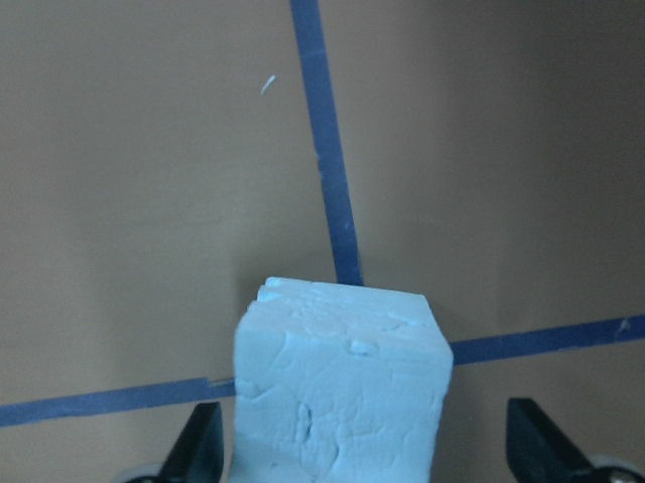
Q1. Work out how far the surface at (629, 28) is from the surface at (466, 271). Answer in centimetres. A rough figure will do. Write numbers in words.
A1. ten centimetres

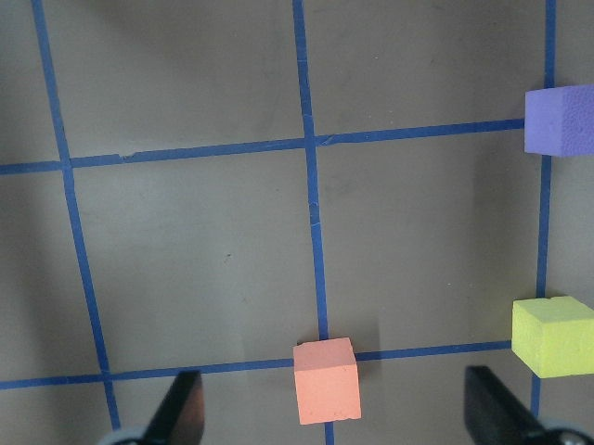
Q2. Work out how far the surface at (421, 42) is from the surface at (547, 199). Answer in centimetres. A rough figure will do. Write numbers in words.
A2. twenty-one centimetres

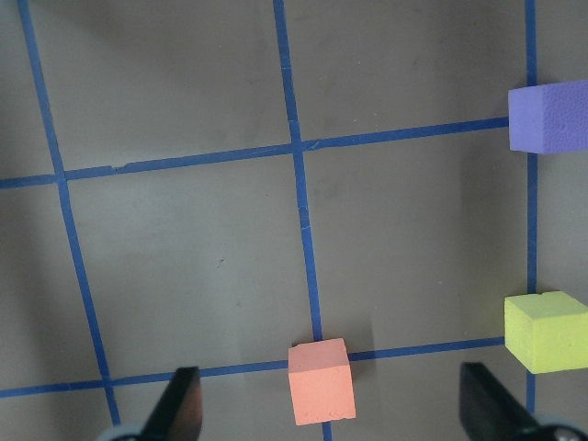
Q3. Work out how far the surface at (441, 324) is from the surface at (417, 211). Answer in centimetres. A rough figure will do. Write numbers in words.
A3. thirteen centimetres

